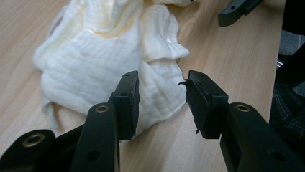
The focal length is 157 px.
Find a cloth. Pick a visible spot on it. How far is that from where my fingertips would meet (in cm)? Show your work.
Where the fingertips would meet: at (166, 88), depth: about 11.2 cm
Cloth: at (108, 61), depth: about 12.7 cm
Ahead = object depth - fingertip depth = 12.7 - 11.2 = 1.5 cm
Right of the fingertips: about -4.6 cm
Down from the fingertips: about -2.2 cm
Straight-line distance = sqrt(ahead^2 + right^2 + down^2) = sqrt(1.5^2 + (-4.6)^2 + (-2.2)^2) = 5.3 cm
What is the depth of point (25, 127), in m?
0.124
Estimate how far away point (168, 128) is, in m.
0.140
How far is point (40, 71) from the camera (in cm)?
13.9
